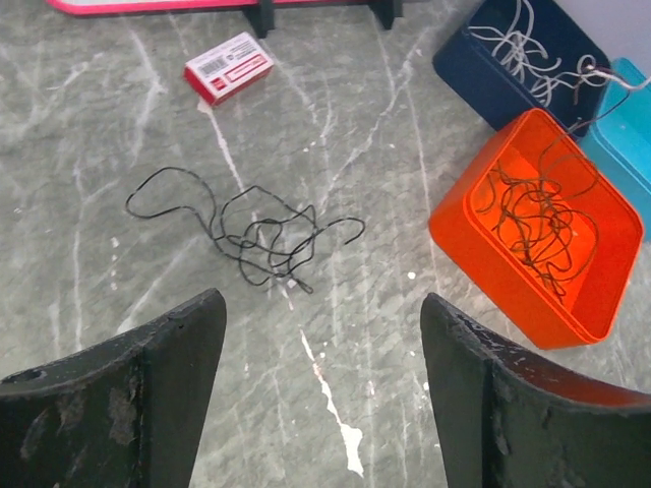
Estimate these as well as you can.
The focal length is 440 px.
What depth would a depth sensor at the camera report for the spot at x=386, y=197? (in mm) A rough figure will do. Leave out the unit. 407
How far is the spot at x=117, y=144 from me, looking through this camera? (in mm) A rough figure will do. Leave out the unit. 325
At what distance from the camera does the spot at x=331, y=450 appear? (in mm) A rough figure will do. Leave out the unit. 314
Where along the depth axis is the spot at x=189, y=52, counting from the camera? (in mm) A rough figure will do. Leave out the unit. 375
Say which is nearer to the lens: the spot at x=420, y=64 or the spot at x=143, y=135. spot at x=143, y=135
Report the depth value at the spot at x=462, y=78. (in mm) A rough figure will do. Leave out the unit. 478
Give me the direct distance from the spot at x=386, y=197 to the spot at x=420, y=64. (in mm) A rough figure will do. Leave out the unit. 184
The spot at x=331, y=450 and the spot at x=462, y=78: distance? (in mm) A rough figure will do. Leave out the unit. 397
